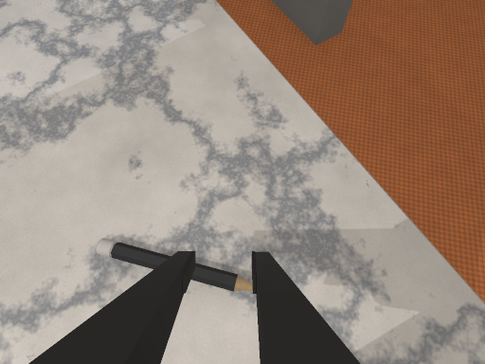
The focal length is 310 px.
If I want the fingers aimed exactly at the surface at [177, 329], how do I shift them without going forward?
left: 26 mm, down: 45 mm
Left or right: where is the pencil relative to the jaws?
left
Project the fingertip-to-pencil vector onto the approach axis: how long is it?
24 mm
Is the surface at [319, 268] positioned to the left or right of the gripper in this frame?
right
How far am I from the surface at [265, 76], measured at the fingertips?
147 mm
